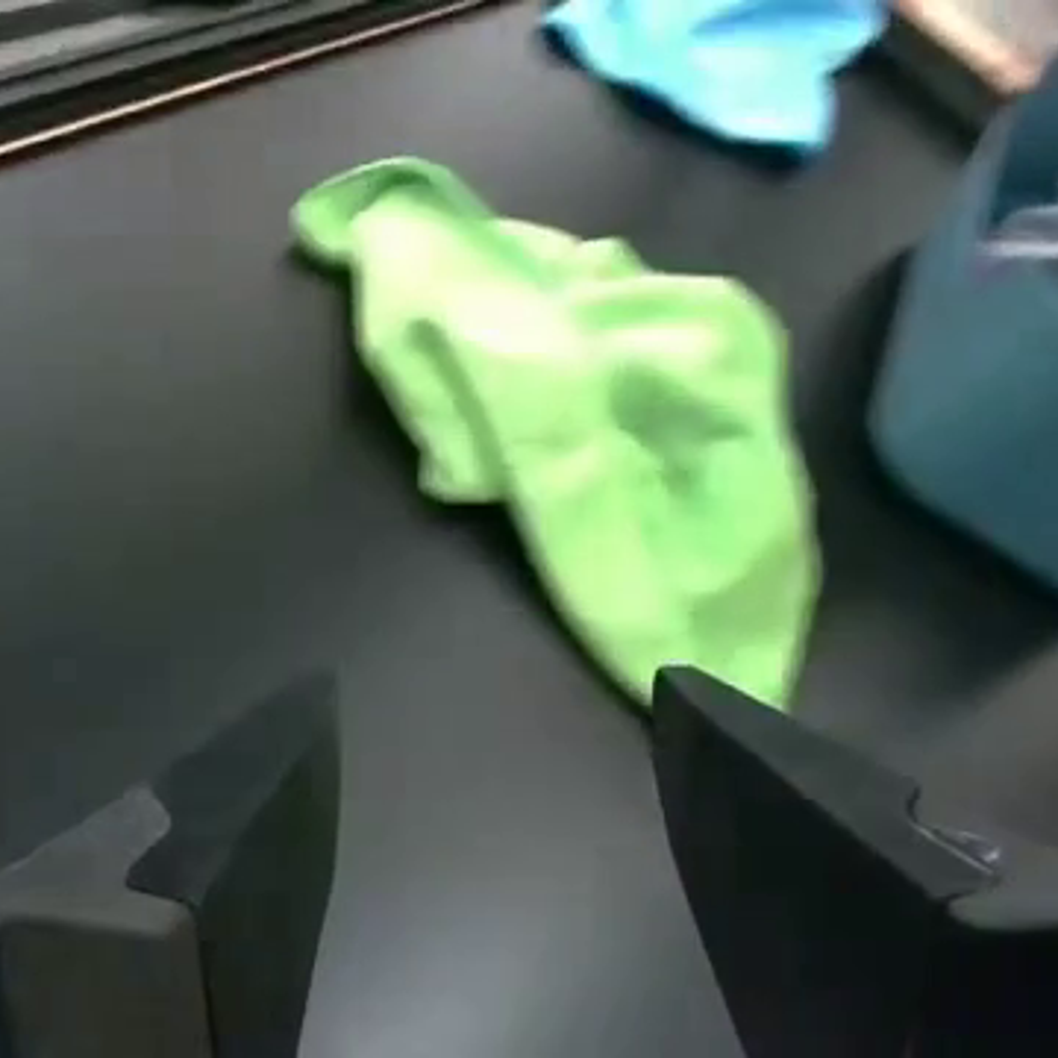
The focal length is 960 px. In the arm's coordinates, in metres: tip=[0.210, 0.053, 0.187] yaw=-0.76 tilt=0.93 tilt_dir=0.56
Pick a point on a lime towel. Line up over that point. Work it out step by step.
Lime towel: pixel (577, 371)
Spot straight below the gripper: (238, 946)
Error right in the image: about 0.103 m
Error up in the image: about 0.201 m
Image right, in the arm's axes = (cos(yaw), sin(yaw)) = (cos(-0.76), sin(-0.76)) = (0.725, -0.689)
Image up, in the arm's axes = (-sin(yaw), cos(yaw)) = (0.689, 0.725)
Move = error right * image right + error up * image up = 0.103 * (0.725, -0.689) + 0.201 * (0.689, 0.725) = (0.213, 0.075) m
Goal = tip + move = (0.210, 0.053) + (0.213, 0.075) = (0.423, 0.128) m
Length of the move = sqrt(0.213^2 + 0.075^2) = 0.226 m
Lined up before moving (within 0.02 m)? 0.226 >= 0.02, so no
